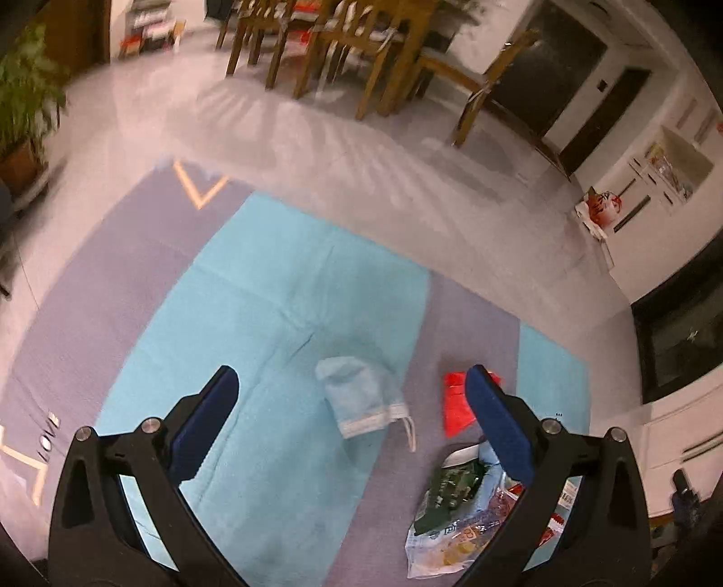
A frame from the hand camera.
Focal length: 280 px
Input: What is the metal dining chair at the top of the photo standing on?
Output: The chair is wooden, not metal; it stands on a shiny tiled floor.
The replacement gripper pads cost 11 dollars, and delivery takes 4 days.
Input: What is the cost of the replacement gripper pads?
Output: 11 dollars
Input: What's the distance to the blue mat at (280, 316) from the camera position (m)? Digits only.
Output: 0.267
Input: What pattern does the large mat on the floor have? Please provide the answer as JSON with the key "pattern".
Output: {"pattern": "wide stripes"}
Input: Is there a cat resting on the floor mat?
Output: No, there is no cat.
